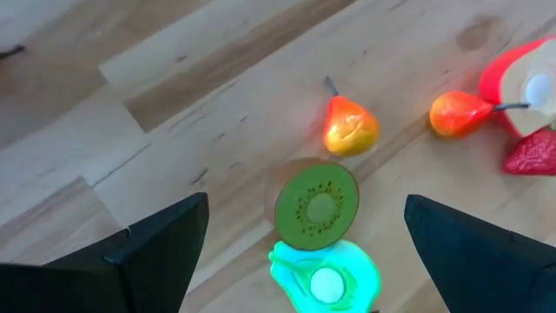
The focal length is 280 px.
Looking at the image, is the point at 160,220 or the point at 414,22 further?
the point at 414,22

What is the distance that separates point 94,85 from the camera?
0.152 m

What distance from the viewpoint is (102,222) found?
0.499 feet

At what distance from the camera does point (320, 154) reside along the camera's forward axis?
0.583 ft

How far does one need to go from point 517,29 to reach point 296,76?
179 mm

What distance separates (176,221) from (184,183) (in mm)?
85

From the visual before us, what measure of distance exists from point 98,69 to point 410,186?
0.204 metres

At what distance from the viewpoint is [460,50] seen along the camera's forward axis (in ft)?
0.656

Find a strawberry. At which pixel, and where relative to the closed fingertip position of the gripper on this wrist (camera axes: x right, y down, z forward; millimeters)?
[534, 153], offset (160, -23, 76)

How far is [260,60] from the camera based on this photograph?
6.71 inches

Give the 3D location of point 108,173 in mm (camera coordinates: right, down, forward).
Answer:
(-94, 8, 153)

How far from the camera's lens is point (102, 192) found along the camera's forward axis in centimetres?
15.2

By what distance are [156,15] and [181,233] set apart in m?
0.135

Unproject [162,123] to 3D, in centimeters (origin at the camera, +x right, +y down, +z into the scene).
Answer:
(-6.6, -2.0, 15.9)

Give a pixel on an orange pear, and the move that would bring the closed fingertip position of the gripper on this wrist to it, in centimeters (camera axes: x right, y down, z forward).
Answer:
(351,127), offset (3.0, -3.6, 4.6)

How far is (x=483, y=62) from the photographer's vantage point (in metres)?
0.204

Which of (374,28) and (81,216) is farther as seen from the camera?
(374,28)

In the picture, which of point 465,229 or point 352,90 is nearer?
point 465,229

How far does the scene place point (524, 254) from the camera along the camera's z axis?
0.061m
